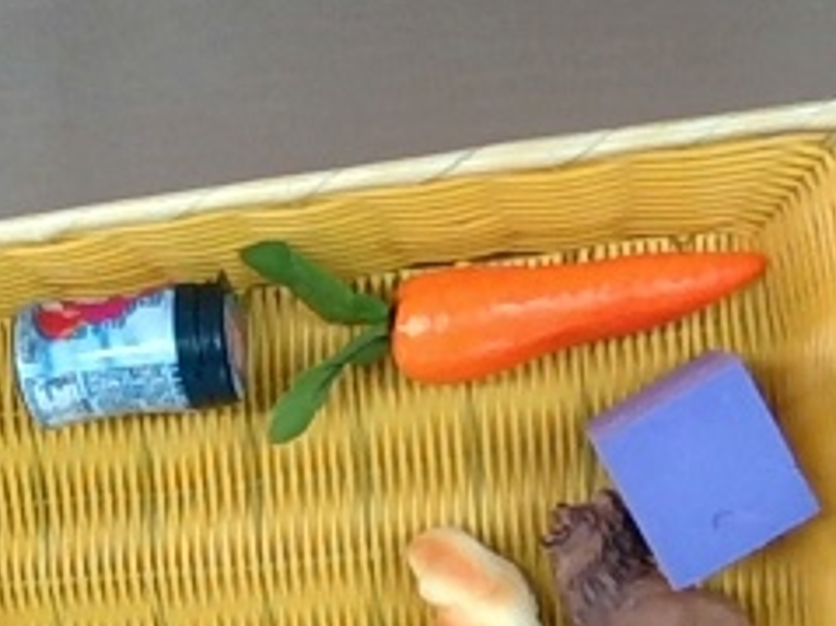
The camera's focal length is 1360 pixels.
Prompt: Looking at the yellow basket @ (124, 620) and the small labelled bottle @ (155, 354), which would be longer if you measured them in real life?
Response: The yellow basket

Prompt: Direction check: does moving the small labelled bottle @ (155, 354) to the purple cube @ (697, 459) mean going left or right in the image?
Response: Right

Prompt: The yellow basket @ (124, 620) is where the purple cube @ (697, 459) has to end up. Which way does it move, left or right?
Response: Left

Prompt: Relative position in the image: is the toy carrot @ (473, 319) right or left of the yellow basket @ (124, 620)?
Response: Right

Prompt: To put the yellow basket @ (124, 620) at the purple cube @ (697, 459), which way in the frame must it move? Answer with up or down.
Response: Up

